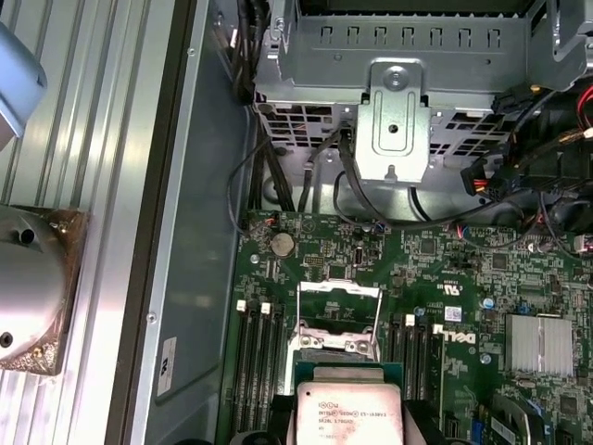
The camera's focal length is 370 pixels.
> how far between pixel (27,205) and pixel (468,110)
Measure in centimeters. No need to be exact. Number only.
42
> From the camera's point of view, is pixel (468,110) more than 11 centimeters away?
yes
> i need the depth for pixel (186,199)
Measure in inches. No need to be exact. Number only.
8
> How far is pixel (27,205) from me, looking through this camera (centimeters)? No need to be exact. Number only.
38
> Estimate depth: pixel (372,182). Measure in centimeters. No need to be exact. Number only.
24
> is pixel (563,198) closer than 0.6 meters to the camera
yes
